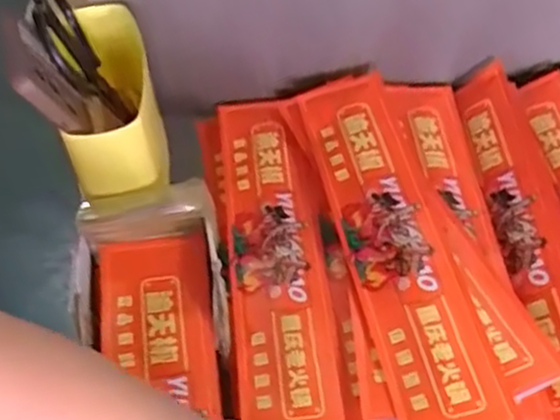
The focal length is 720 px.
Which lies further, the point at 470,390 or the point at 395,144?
the point at 395,144

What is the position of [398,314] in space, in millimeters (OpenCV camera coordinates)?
(82, 73, 490)

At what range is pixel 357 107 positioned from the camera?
2.025 ft

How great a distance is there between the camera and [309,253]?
555 millimetres

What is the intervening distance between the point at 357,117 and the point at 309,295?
0.549ft

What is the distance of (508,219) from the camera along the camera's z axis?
55.4 cm

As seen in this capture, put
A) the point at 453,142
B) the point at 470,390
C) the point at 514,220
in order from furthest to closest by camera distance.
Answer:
1. the point at 453,142
2. the point at 514,220
3. the point at 470,390

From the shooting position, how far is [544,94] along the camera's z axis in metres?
0.641

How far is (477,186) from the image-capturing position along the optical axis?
0.588 metres

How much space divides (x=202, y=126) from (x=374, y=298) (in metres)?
0.274

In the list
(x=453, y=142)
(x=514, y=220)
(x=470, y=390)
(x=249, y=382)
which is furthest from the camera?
(x=453, y=142)

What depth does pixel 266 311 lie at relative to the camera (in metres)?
0.525

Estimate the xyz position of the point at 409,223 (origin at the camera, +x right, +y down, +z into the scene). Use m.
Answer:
(0.097, 0.011, 0.537)

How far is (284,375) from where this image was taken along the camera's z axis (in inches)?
19.09

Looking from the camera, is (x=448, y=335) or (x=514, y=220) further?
(x=514, y=220)

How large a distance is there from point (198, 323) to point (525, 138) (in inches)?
12.36

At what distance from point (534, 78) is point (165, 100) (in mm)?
338

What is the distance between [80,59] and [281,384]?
0.307 m

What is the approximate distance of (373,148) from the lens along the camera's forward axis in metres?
0.593

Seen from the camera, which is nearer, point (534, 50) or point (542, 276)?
point (542, 276)

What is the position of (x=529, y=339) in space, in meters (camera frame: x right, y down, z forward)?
(0.170, 0.088, 0.473)

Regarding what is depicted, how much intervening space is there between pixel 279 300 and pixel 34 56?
9.39 inches

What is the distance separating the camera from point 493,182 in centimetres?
58.1
